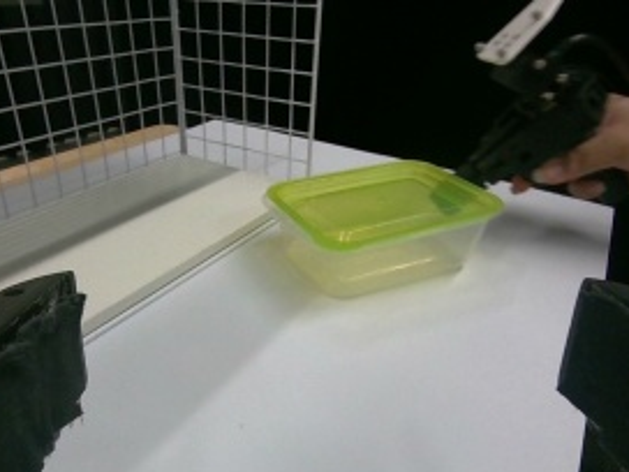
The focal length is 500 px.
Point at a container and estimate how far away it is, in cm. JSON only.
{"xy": [382, 225], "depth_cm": 32.7}
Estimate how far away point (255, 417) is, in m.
0.248
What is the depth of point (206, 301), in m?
0.332
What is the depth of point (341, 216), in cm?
37.2
